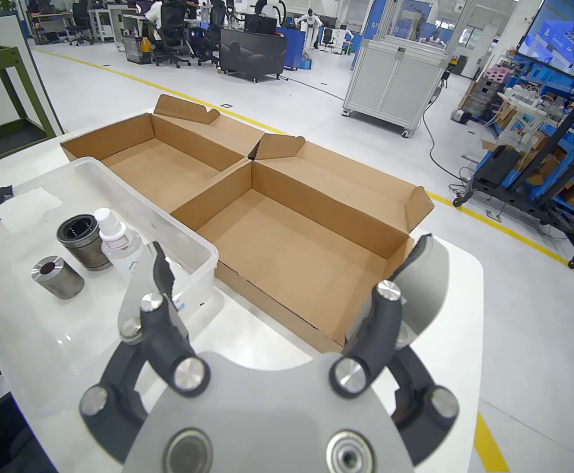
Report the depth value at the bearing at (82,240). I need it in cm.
27.1
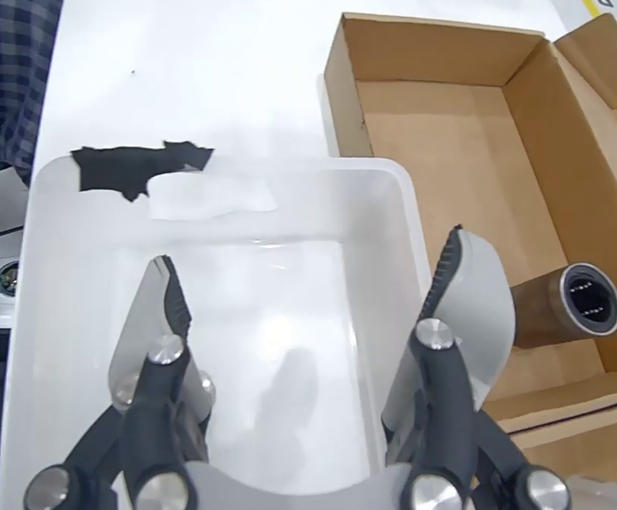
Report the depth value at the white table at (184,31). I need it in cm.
34.4
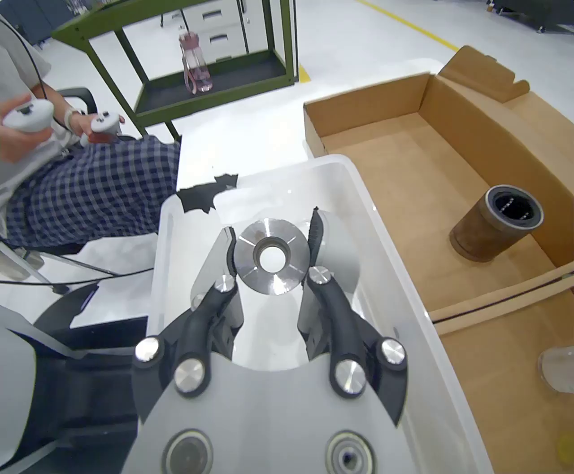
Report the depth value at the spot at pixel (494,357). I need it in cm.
18.2
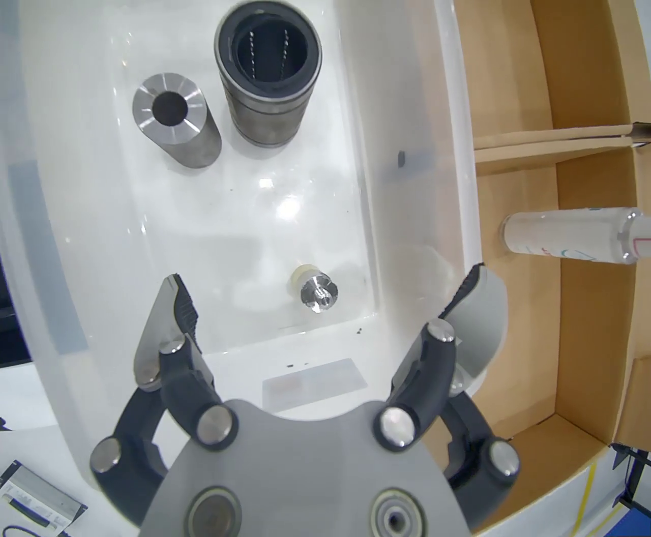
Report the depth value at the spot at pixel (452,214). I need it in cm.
12.0
